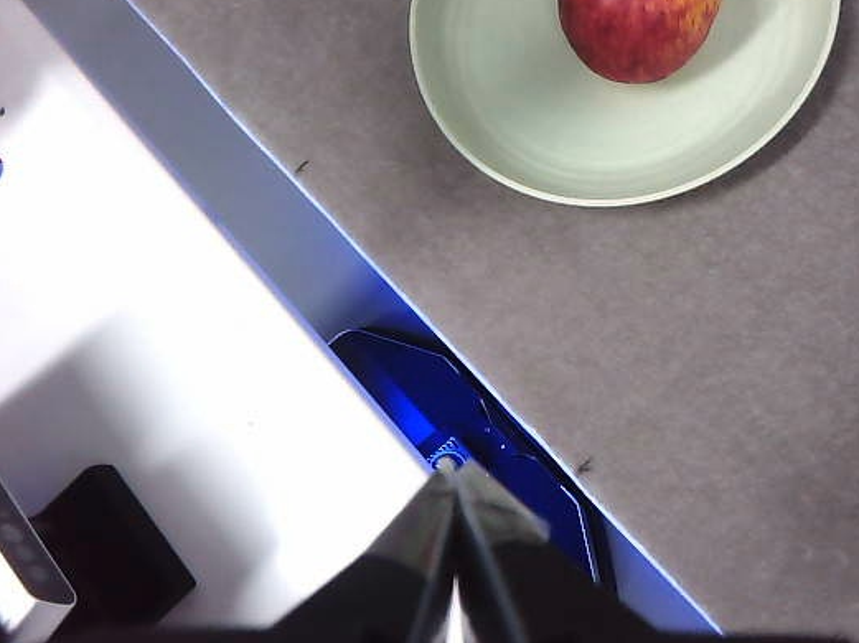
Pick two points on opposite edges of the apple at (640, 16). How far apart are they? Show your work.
Physical size ~ 6.7 cm
Edges: (559, 16), (716, 16)
Size in pixels = 716 - 559 = 157 px
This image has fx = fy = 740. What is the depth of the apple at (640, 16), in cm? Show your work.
Distance = focal length * physical size / size in pixels = 740 * 6.7 / 157 = 31.6 cm
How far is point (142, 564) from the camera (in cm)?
39.9
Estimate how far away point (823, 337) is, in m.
0.339
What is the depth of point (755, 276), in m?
0.350
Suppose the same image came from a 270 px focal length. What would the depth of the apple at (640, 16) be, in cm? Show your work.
Distance = focal length * physical size / size in pixels = 270 * 6.7 / 157 = 11.5 cm
